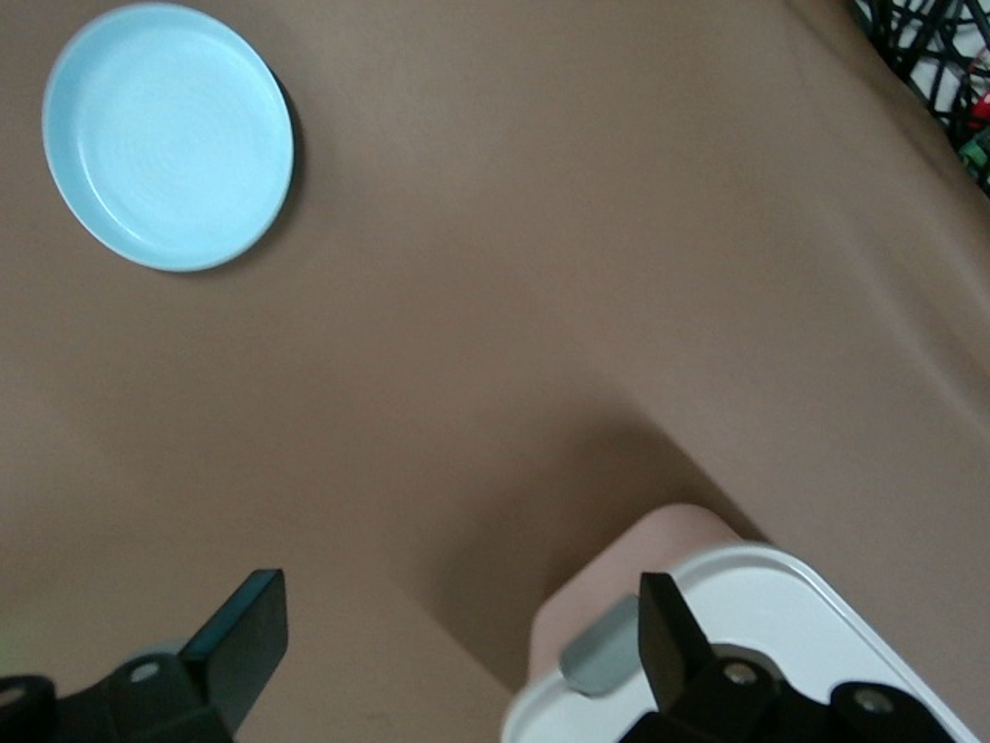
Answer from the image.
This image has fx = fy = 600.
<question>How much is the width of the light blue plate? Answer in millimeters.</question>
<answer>roughly 186 millimetres</answer>
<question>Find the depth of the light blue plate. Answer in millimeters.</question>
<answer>450 millimetres.</answer>
